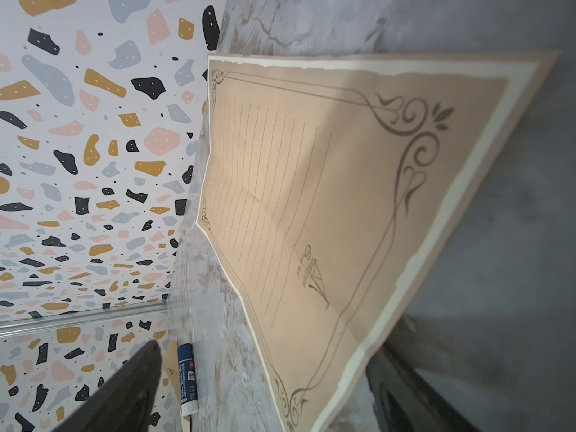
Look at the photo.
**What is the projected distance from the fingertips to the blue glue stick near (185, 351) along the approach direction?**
Roughly 22.2 cm.

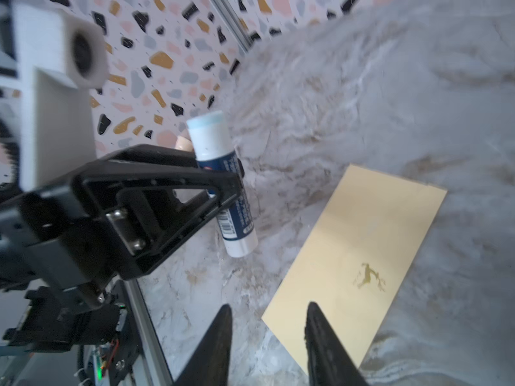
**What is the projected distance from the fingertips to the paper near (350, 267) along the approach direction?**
Roughly 11.3 cm.

